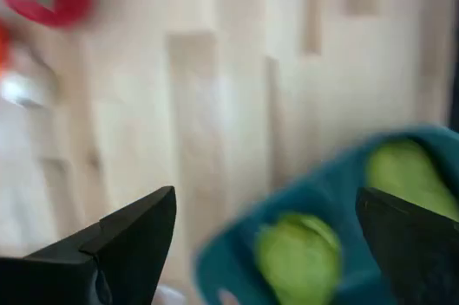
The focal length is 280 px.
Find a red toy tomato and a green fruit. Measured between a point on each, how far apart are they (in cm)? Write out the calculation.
Red toy tomato: pixel (55, 9), depth ≈ 21.3 cm
Green fruit: pixel (298, 243), depth ≈ 22.5 cm
Offset in the image plane ≈ 26.3 cm
Depth offset = 22.5 − 21.3 = 1.2 cm
Distance = √(offset in the image plane² + depth offset²) = √(26.3² + 1.2²) = 26.3 cm
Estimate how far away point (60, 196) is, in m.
0.319
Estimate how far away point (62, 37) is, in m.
0.273
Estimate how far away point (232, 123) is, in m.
0.259
